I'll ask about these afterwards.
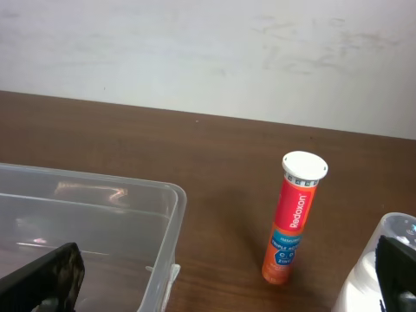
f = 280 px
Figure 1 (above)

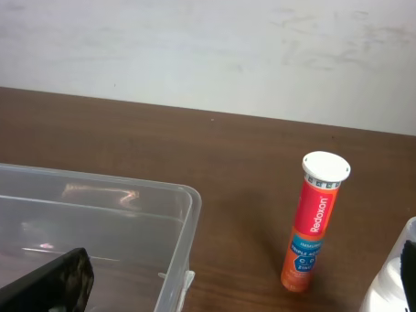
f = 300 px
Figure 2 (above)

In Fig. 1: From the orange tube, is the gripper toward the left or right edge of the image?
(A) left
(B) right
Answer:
(A) left
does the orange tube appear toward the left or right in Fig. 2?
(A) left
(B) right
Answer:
(B) right
